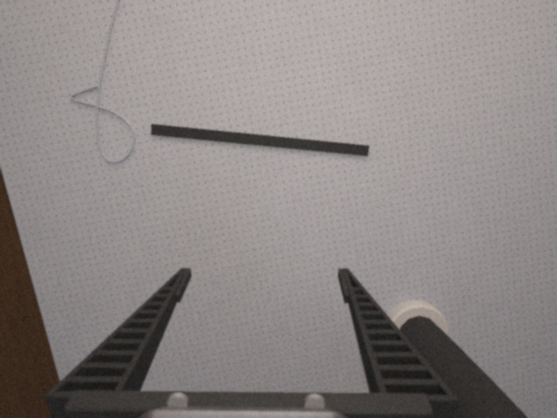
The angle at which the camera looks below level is 83°.
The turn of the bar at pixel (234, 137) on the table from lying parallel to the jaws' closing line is 6°.
